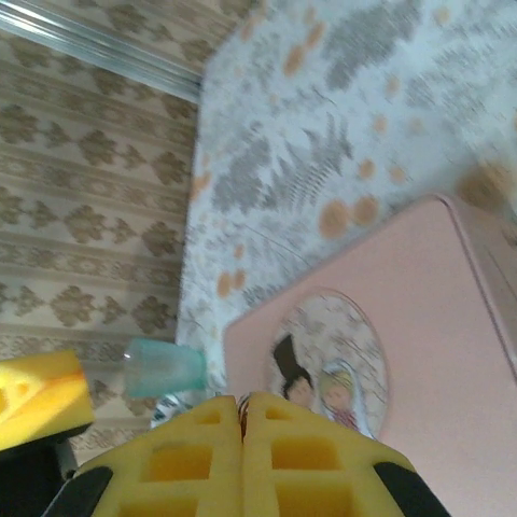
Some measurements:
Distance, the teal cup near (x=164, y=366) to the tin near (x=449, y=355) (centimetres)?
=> I'd say 41.0 centimetres.
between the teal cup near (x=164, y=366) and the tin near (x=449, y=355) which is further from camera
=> It's the teal cup.
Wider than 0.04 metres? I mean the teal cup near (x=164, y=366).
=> Yep
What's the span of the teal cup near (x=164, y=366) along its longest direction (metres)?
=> Estimated 0.112 metres.
